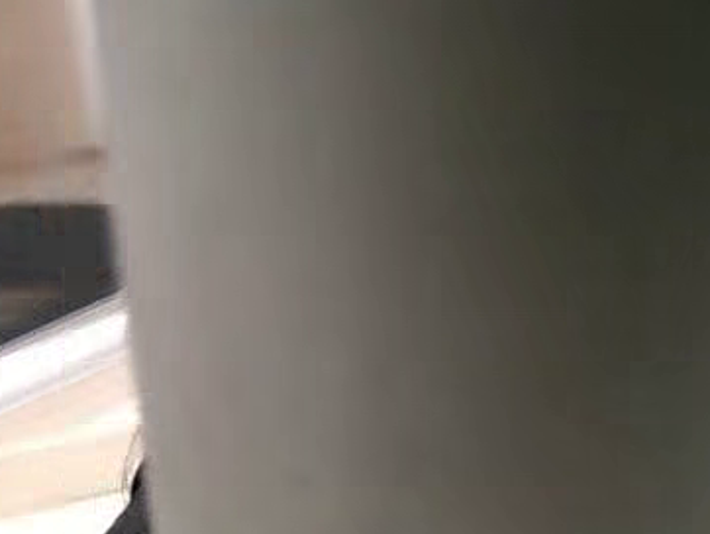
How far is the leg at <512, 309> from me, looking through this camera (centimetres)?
~4.2 centimetres.
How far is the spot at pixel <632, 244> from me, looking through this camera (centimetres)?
~4.1 centimetres.
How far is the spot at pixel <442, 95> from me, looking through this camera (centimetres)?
~3.9 centimetres.
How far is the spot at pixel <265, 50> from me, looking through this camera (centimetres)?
~4.0 centimetres.
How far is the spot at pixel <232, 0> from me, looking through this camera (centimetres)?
~4.0 centimetres.
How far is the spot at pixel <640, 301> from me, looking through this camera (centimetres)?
~4.2 centimetres.
